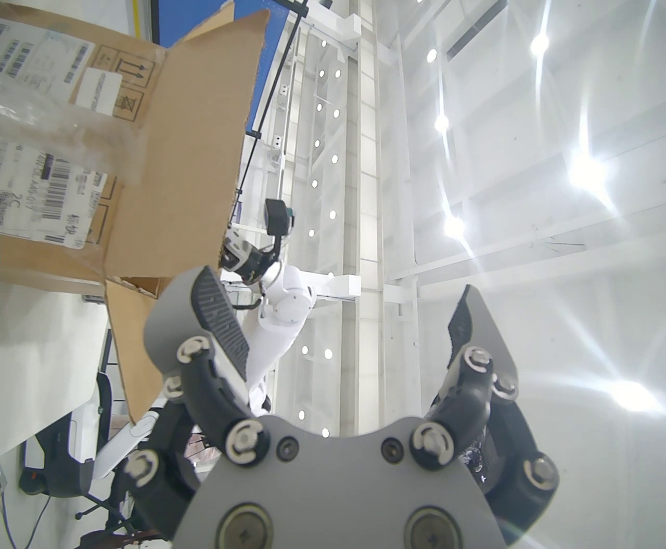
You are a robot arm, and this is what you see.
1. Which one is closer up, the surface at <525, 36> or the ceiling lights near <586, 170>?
The ceiling lights near <586, 170>
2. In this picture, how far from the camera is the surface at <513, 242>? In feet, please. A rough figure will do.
10 feet
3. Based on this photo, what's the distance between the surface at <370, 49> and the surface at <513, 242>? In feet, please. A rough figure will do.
17 feet
